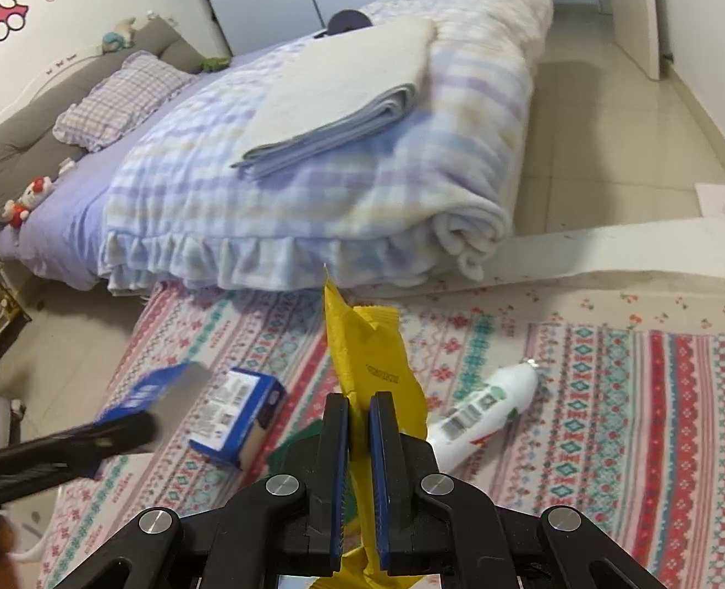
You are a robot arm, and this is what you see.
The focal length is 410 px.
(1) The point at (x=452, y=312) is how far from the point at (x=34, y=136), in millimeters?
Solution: 1933 mm.
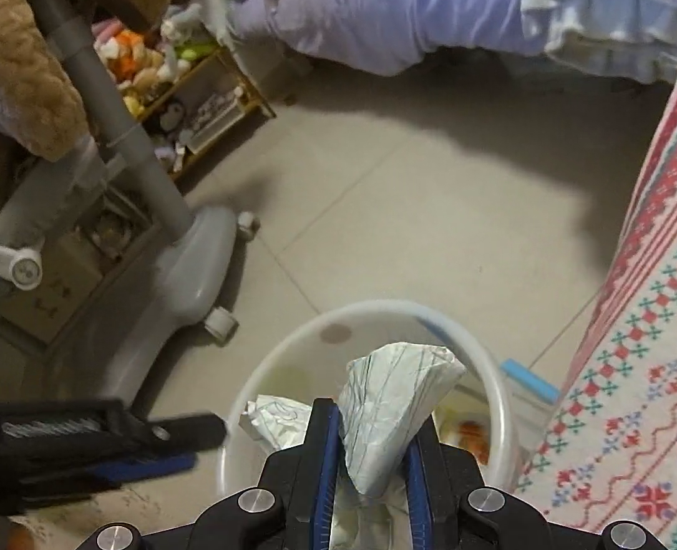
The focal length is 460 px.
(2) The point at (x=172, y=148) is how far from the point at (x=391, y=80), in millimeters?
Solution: 777 mm.
